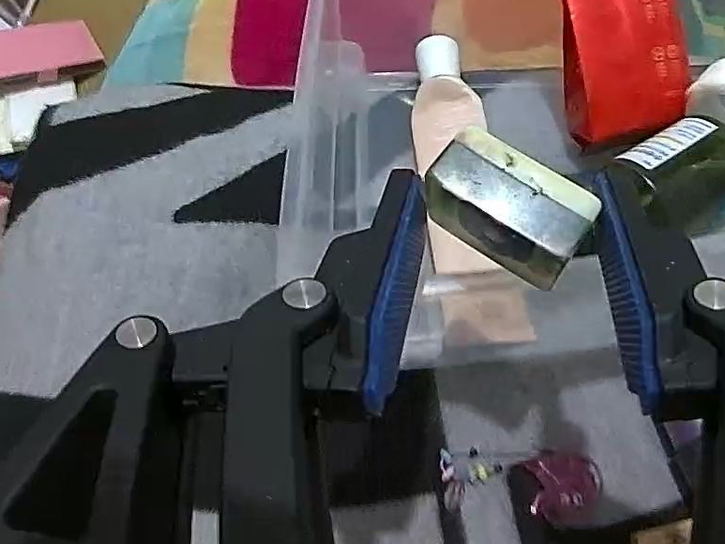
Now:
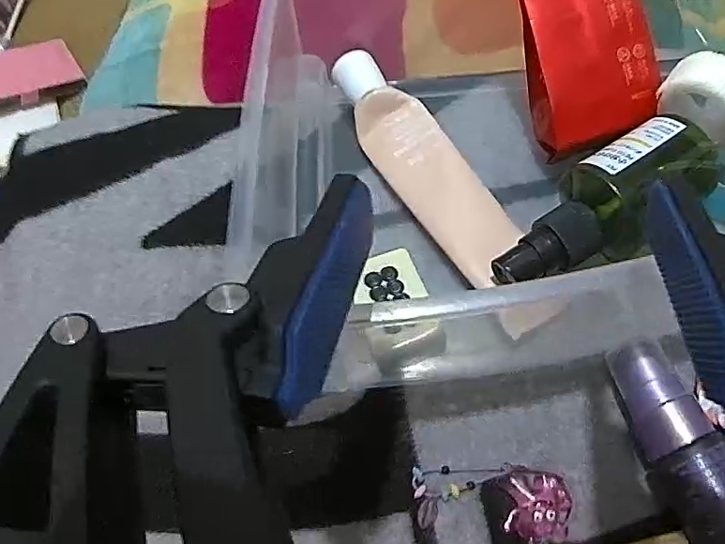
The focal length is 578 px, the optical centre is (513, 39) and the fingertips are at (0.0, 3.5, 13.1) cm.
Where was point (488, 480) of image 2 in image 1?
[516, 464]
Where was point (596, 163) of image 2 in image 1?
[632, 158]
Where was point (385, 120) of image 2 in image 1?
[442, 107]
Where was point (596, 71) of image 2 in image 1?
[632, 68]
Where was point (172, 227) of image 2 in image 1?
[205, 203]
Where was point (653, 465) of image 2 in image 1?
[675, 453]
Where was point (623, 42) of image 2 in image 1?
[658, 42]
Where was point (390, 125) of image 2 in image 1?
[447, 112]
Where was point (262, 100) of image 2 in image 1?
[311, 82]
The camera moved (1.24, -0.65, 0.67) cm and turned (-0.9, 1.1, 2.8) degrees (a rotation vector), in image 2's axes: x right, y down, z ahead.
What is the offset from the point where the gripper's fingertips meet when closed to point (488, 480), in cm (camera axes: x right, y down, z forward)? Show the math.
Same point in image 1: (516, 464)
Lens distortion: too large to triangulate
Estimated depth ≈ 14.2 cm
Right of the camera ≈ -0.8 cm
Down from the camera ≈ 13.8 cm
Offset = (right, down, depth) - fingertips = (-0.8, 13.8, 14.2) - (0.0, 3.5, 13.1) = (-0.8, 10.3, 1.1) cm
Between the fingers? no
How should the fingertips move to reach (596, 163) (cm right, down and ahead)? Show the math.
Same point in image 1: (632, 158)
Lens distortion: too large to triangulate
Estimated depth ≈ 20.1 cm
Right of the camera = (x - centre x) × depth / focal length = (596 - 513) × 20.1 / 578 = 2.9 cm
Down from the camera = (y - centre y) × depth / focal length = (163 - 39) × 20.1 / 578 = 4.3 cm
Offset = (right, down, depth) - fingertips = (2.9, 4.3, 20.1) - (0.0, 3.5, 13.1) = (2.9, 0.8, 7.0) cm
Between the fingers? no
